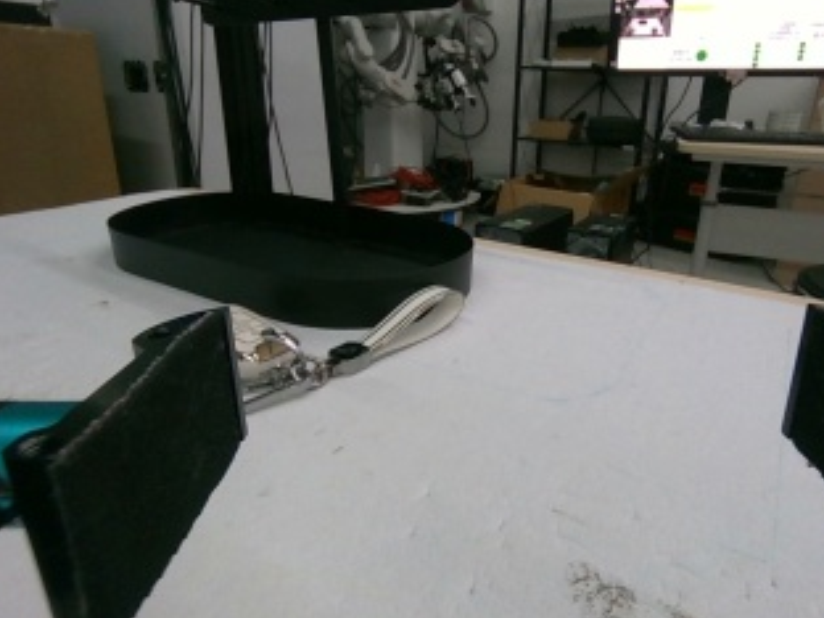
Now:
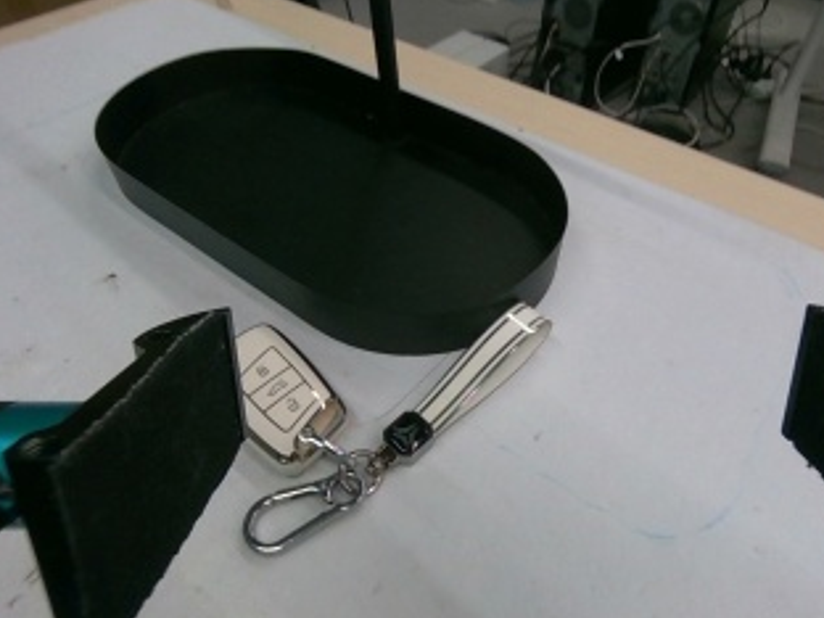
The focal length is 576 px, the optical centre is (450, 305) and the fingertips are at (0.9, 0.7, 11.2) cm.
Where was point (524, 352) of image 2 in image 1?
[442, 318]
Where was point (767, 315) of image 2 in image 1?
[634, 306]
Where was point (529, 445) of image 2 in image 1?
[449, 364]
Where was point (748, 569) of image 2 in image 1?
[630, 410]
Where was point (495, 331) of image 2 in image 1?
[417, 296]
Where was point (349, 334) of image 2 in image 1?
[303, 317]
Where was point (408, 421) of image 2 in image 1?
[349, 346]
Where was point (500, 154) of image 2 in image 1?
[423, 236]
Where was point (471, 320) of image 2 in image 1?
[397, 296]
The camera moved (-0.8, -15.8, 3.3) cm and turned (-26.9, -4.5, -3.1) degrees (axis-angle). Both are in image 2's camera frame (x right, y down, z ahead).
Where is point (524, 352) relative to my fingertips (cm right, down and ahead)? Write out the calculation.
In image 1: (442, 318)
Lens distortion: small
With the camera's turn undone = (442, 318) rotated by (26.9, 4.5, 3.1) degrees = (497, 29)
Disparity in y = 29 - 352 = -323 px
Pixels from centre = 29 - 305 = -276 px
Depth = (focal length × move down - pixels from centre × move ahead) / disparity = (576 × (-15.8) - (-276) × 3.3) / (-323) = (-9100.8 - (-910.8)) / (-323) = -8190 / (-323) = 25.4 cm
Right of the camera = (x - centre x) × depth / focal length = (524 - 450) × 25.4 / 576 = 3.3 cm
Down from the camera = (y - centre y) × depth / focal length = (352 - 305) × 25.4 / 576 = 2.1 cm
Offset = (right, down, depth) - fingertips = (3.3, 2.1, 25.4) - (0.9, 0.7, 11.2) = (2.4, 1.4, 14.2) cm
Would closing now pinch that exact spot? no
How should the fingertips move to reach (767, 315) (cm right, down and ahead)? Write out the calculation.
In image 1: (634, 306)
Lens distortion: small
With the camera's turn undone = (634, 306) rotated by (26.9, 4.5, 3.1) degrees = (719, 23)
Disparity in y = 23 - 315 = -292 px
Pixels from centre = 23 - 305 = -282 px
Depth = (focal length × move down - pixels from centre × move ahead) / disparity = (576 × (-15.8) - (-282) × 3.3) / (-292) = (-9100.8 - (-930.6)) / (-292) = -8170.2 / (-292) = 28.0 cm
Right of the camera = (x - centre x) × depth / focal length = (767 - 450) × 28.0 / 576 = 15.4 cm
Down from the camera = (y - centre y) × depth / focal length = (315 - 305) × 28.0 / 576 = 0.5 cm
Offset = (right, down, depth) - fingertips = (15.4, 0.5, 28.0) - (0.9, 0.7, 11.2) = (14.5, -0.2, 16.8) cm
Would closing now pinch that exact spot? no
